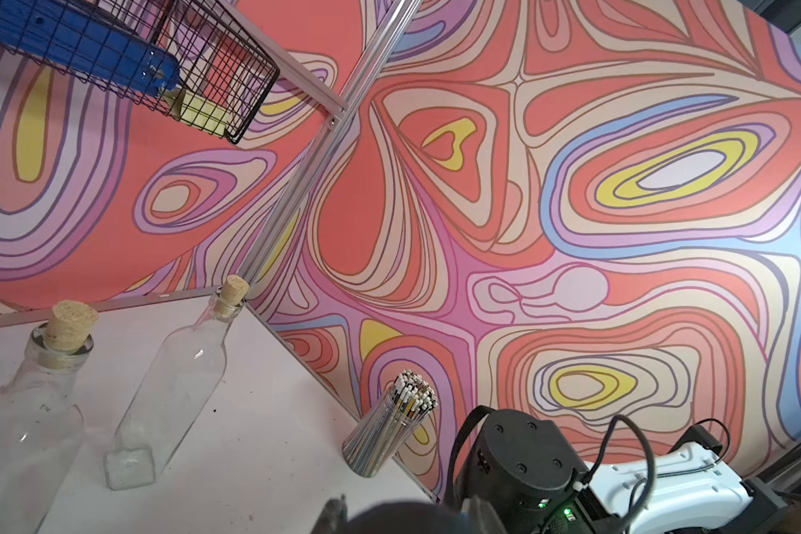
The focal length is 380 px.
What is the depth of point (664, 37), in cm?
60.6
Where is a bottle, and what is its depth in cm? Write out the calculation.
Position in the image: (183, 377)
Edge pixels: (149, 368), (206, 400)
Span in the image = √((206 − 149)² + (400 − 368)²) = 65 px
True span ≈ 6.5 cm
Depth = focal length × true span ÷ span in the image = 380 × 6.5 ÷ 65 = 38.0 cm
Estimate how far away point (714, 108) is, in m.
0.599
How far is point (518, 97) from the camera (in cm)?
68.7
